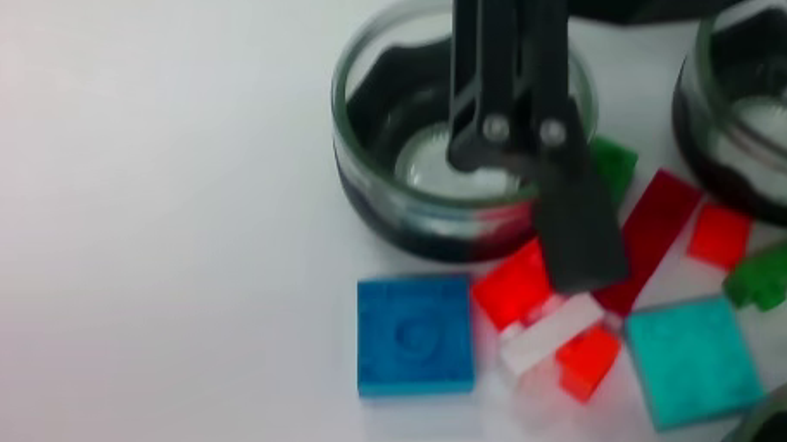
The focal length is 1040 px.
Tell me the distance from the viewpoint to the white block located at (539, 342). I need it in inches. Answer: 11.3in
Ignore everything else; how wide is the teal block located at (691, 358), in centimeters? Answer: 3.1cm
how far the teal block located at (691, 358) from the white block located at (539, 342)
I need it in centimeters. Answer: 4.4cm
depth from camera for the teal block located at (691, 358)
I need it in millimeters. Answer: 293mm
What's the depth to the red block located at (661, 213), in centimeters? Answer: 31.7cm
